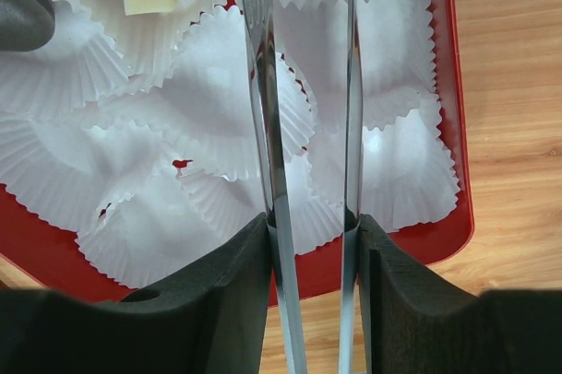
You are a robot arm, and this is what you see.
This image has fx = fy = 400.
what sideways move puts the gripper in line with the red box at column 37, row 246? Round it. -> 12 centimetres to the left
